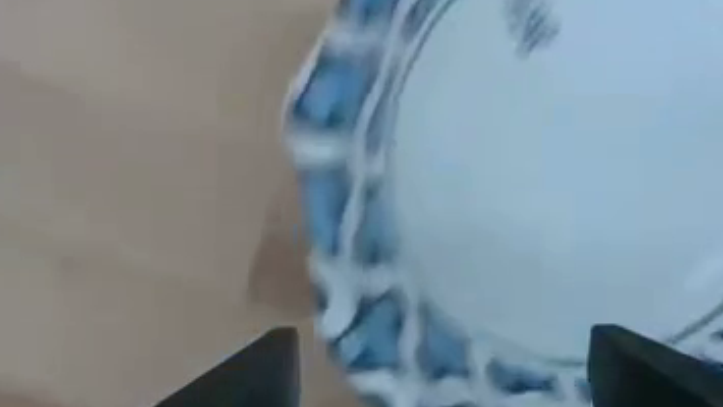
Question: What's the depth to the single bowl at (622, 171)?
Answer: Approx. 20.4 centimetres

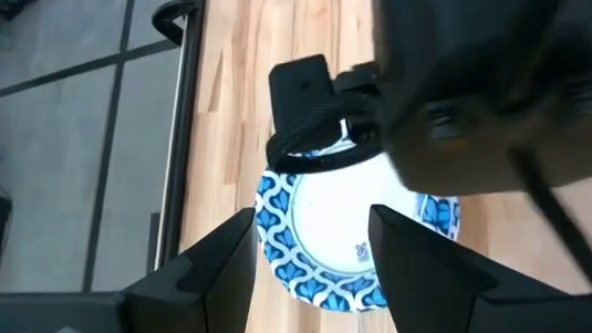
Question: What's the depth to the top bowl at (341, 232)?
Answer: Approx. 37.9 centimetres

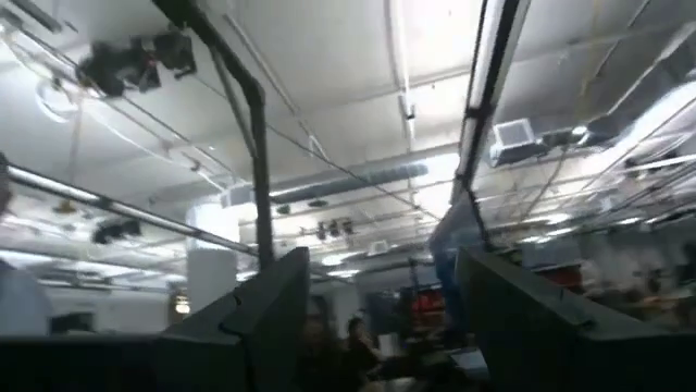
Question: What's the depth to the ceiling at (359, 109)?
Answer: Approx. 236.6 centimetres

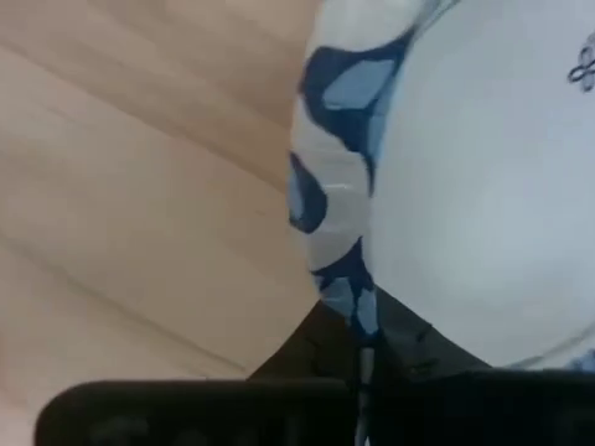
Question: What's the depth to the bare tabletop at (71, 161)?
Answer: Approx. 12.4 centimetres

